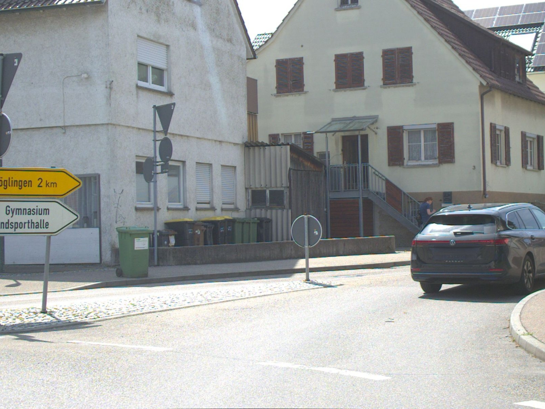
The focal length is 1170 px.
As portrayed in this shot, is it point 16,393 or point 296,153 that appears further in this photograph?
point 296,153

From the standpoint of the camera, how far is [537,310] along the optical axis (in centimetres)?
1560

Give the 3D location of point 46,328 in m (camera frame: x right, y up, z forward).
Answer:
(-2.99, -1.62, 15.38)

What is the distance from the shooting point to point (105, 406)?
8.85 m

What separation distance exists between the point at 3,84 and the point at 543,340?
63.7 feet

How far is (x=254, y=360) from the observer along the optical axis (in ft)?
38.6

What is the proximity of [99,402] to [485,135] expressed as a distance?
3029 cm

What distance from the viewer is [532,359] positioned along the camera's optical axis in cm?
1186

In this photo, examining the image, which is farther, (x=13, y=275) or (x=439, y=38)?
(x=439, y=38)

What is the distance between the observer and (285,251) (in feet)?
96.4

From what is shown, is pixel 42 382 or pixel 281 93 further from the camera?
pixel 281 93

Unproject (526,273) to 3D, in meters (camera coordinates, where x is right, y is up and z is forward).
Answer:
(3.93, -1.06, 18.10)

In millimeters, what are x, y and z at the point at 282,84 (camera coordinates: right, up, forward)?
(340, 4226, 41421)

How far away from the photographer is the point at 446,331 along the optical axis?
561 inches

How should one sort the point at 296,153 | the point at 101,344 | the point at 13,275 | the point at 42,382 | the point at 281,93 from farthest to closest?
the point at 281,93
the point at 296,153
the point at 13,275
the point at 101,344
the point at 42,382

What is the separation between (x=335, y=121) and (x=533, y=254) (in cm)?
2231

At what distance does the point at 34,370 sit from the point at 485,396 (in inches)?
164

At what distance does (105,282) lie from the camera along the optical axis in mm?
23510

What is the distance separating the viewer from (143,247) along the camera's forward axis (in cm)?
2436

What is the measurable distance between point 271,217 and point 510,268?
18.5 m

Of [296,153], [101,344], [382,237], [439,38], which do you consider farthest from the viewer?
[439,38]

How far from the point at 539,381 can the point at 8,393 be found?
4.64 m

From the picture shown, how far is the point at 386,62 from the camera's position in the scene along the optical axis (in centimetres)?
3965
